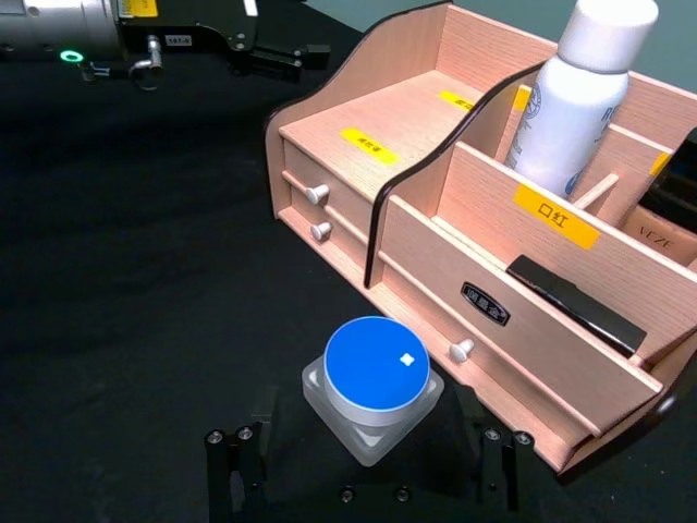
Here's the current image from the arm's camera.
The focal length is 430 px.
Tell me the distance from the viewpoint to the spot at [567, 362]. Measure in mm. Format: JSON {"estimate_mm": 202}
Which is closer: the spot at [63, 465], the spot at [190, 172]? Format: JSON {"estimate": "spot at [63, 465]"}
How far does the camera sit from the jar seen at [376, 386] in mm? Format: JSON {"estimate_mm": 208}
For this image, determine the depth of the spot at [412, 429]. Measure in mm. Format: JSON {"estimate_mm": 251}
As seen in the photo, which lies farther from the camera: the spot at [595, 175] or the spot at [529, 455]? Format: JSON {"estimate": "spot at [595, 175]"}
